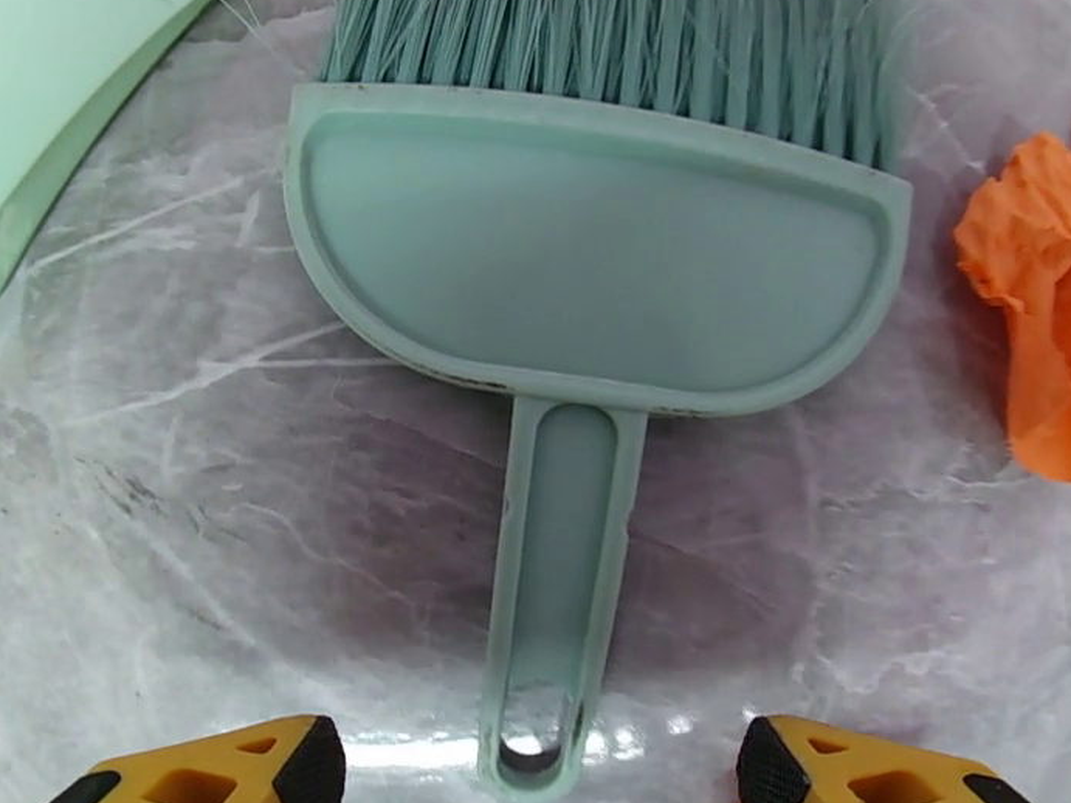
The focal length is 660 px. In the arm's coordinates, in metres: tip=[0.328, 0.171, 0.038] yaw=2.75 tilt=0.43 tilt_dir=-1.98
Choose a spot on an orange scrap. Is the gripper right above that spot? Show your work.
Orange scrap: at (1056, 292)
Where the gripper would land: (548, 670)
Gap right in the image: about 0.119 m
Gap up in the image: about 0.077 m
Image right, in the arm's axes = (cos(yaw), sin(yaw)) = (cos(2.75), sin(2.75)) = (-0.924, 0.382)
Image up, in the arm's axes = (-sin(yaw), cos(yaw)) = (-0.382, -0.924)
Move = gap right * image right + gap up * image up = 0.119 * (-0.924, 0.382) + 0.077 * (-0.382, -0.924) = (-0.139, -0.026) m
Target = tip + move = (0.328, 0.171) + (-0.139, -0.026) = (0.189, 0.145) m
Length of the move = sqrt((-0.139)^2 + (-0.026)^2) = 0.141 m
Lined up (within 0.02 m)? 0.141 >= 0.02, so no
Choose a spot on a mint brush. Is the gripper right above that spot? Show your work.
Mint brush: at (581, 247)
Where the gripper would land: (548, 670)
Gap right in the image: about 0.006 m
Gap up in the image: about 0.079 m
Image right, in the arm's axes = (cos(yaw), sin(yaw)) = (cos(2.75), sin(2.75)) = (-0.924, 0.382)
Image up, in the arm's axes = (-sin(yaw), cos(yaw)) = (-0.382, -0.924)
Move = gap right * image right + gap up * image up = 0.006 * (-0.924, 0.382) + 0.079 * (-0.382, -0.924) = (-0.036, -0.071) m
Target = tip + move = (0.328, 0.171) + (-0.036, -0.071) = (0.292, 0.100) m
Length of the move = sqrt((-0.036)^2 + (-0.071)^2) = 0.080 m
Lined up (within 0.02 m)? 0.080 >= 0.02, so no
